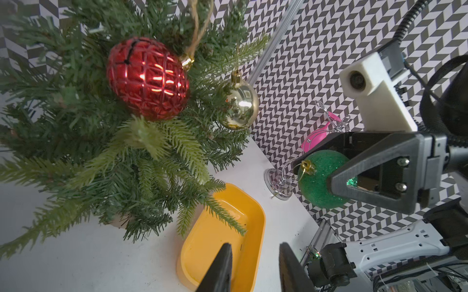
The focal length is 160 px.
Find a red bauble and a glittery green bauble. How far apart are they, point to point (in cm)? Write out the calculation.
Red bauble: at (147, 77), depth: about 10.9 cm
Glittery green bauble: at (327, 160), depth: about 15.7 cm
Difference in the image plane: about 15.5 cm
Depth difference = 15.7 - 10.9 = 4.8 cm
Total distance = sqrt(difference in the image plane^2 + depth difference^2) = sqrt(15.5^2 + 4.8^2) = 16.2 cm
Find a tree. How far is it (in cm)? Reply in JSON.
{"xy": [139, 178], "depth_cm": 18.4}
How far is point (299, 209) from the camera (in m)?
0.724
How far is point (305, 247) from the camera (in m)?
0.588
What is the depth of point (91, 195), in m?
0.146
